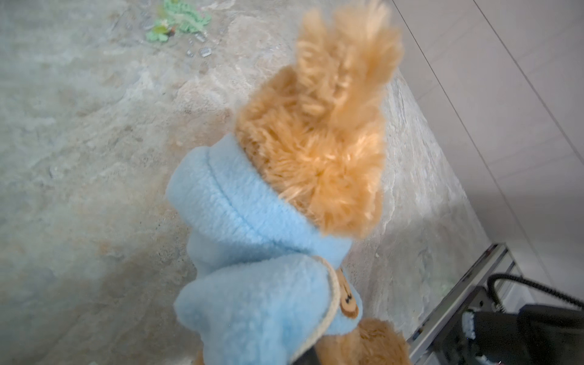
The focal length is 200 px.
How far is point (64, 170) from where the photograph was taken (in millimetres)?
161

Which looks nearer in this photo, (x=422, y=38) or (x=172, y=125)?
(x=172, y=125)

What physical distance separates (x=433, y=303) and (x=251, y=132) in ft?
1.268

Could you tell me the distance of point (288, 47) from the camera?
360mm

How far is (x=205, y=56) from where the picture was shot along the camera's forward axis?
0.263 meters

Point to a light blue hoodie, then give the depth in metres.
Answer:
(253, 233), 0.080 metres

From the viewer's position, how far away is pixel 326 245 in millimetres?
87

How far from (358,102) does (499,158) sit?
0.655 m

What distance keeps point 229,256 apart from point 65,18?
29.3cm

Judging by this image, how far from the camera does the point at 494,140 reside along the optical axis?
1.607 feet

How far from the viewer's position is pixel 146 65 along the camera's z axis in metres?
0.223

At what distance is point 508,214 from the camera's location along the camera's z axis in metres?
0.489

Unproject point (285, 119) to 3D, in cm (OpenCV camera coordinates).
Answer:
(0.1, -2.5, 7.2)

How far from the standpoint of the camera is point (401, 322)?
0.271m

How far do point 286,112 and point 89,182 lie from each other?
0.184 metres

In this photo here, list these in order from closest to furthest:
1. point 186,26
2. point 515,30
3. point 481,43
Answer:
point 186,26, point 515,30, point 481,43

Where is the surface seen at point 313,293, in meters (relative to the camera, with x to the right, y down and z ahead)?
(0.011, 0.031, 0.068)

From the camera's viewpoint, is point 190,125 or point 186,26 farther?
point 186,26
